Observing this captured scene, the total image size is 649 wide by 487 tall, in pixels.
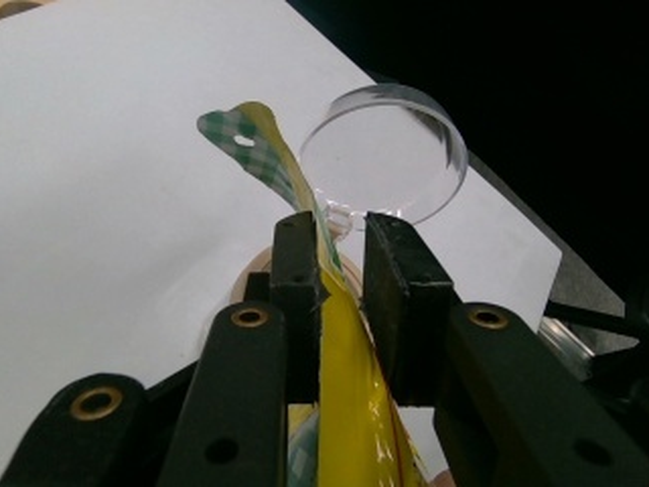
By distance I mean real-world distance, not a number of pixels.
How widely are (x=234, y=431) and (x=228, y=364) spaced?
13 millimetres

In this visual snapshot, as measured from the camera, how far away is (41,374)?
235 mm

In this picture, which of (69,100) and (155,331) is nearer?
(155,331)

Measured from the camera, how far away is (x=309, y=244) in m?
0.095

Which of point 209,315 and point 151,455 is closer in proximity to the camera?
point 151,455

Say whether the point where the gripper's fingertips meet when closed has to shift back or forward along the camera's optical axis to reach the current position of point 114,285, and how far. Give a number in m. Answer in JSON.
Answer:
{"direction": "forward", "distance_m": 0.161}

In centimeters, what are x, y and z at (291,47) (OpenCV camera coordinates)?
(-3.5, -20.0, 44.8)

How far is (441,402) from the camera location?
80 millimetres

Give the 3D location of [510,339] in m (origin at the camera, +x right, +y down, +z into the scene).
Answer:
(0.029, 0.015, 0.071)

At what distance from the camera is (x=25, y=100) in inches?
11.73

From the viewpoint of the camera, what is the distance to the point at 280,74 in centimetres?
42.4

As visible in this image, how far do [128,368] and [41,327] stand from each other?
55 millimetres

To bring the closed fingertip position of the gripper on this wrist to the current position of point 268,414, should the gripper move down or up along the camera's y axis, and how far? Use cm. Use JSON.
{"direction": "down", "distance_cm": 1.9}

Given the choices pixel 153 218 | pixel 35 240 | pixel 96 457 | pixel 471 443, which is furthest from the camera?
pixel 153 218

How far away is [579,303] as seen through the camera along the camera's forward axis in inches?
59.47

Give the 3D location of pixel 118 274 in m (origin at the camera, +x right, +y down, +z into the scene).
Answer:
(-0.133, 0.020, 0.277)

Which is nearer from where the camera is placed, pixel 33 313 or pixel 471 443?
pixel 471 443

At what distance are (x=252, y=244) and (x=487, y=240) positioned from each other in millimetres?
247

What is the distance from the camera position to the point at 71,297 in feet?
0.849

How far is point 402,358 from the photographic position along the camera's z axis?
3.27 inches

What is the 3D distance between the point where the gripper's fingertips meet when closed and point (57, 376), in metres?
0.212

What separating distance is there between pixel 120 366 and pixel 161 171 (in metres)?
0.144

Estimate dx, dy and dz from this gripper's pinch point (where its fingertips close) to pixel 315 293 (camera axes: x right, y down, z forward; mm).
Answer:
(-4, 7, -32)

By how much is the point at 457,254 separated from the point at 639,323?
0.164m

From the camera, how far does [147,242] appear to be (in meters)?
0.295

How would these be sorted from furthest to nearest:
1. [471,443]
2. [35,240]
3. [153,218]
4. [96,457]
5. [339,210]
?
[153,218], [35,240], [339,210], [471,443], [96,457]
